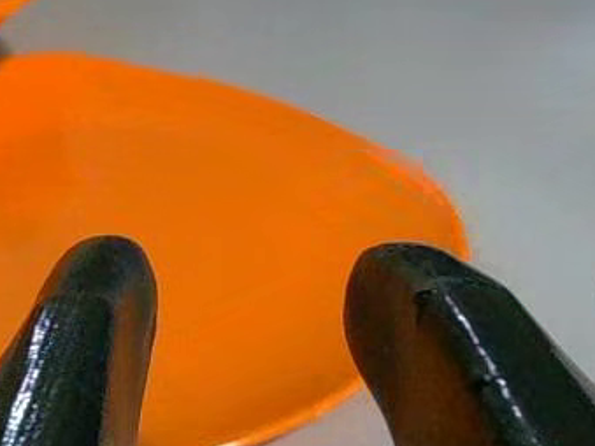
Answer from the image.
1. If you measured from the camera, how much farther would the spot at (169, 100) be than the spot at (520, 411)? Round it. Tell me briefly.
Around 10 inches deeper.
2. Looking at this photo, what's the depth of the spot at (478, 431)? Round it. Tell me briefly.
Estimated at 3 inches.
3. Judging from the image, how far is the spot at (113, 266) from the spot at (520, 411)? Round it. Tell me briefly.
Around 2 inches, point to point.
